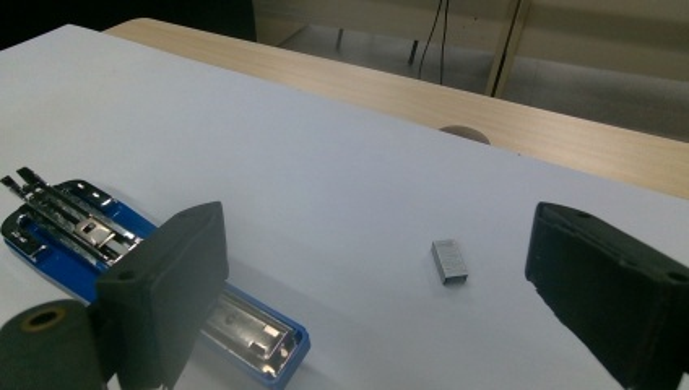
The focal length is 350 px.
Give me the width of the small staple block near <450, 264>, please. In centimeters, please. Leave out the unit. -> 1.4
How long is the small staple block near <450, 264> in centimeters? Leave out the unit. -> 2.4
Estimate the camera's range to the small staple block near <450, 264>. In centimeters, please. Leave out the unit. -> 19.2
